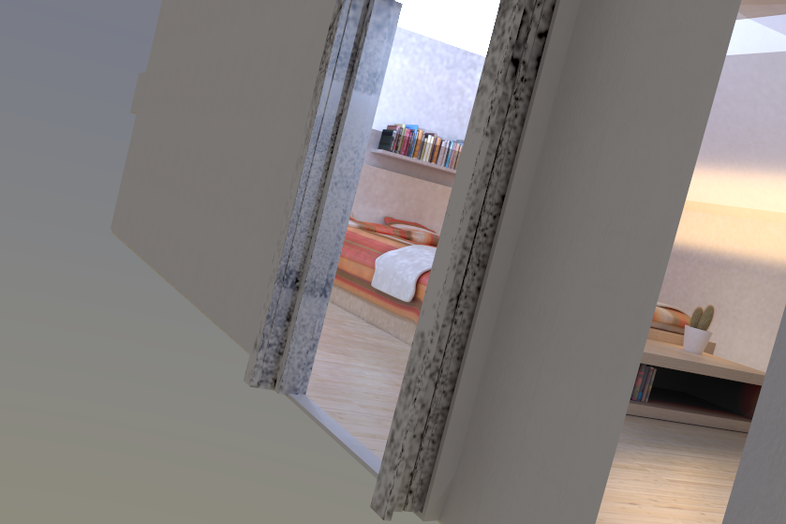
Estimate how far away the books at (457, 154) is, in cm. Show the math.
Edge pixels: (459, 139), (454, 170)
Real size: about 27.5 cm
Size in pixels = sqrt((459 - 454)^2 + (170 - 139)^2) = 31 px
Focal length: about 830 px
Distance from the camera = focal length * real size / size in pixels = 830 * 27.5 / 31 = 736.3 cm
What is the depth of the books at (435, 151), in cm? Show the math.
Edge pixels: (438, 136), (433, 163)
Real size: about 24.1 cm
Size in pixels = sqrt((438 - 433)^2 + (163 - 136)^2) = 27 px
Distance from the camera = focal length * real size / size in pixels = 830 * 24.1 / 27 = 740.9 cm
